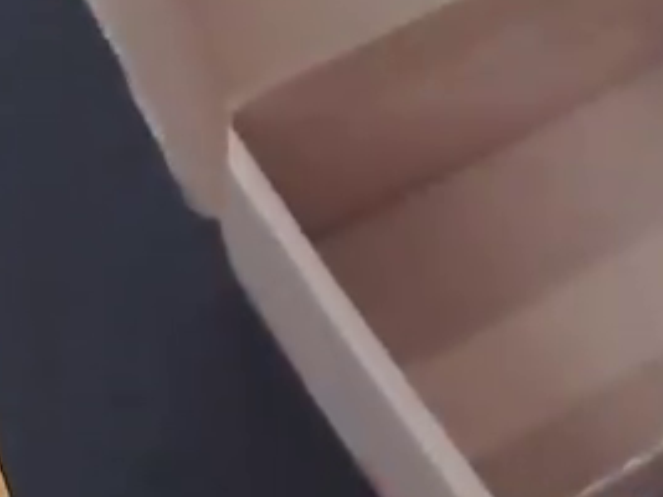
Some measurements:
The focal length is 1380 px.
From where this photo was taken, how far away is the point at 254,314? Around 404 mm.
How far away does the point at 572,421 sit from the point where this was shot? Around 384 mm.
I want to know how far the point at 197,257 is from the point at 557,182. Around 113 mm.
what is distance between the point at 654,458 and the point at 475,185 Around 145 mm.
depth from camera for the point at 197,257 Around 411 mm.
i need the depth for the point at 475,185 Around 420 mm.
How far does the camera sit from the point at 557,182? Around 420 mm.
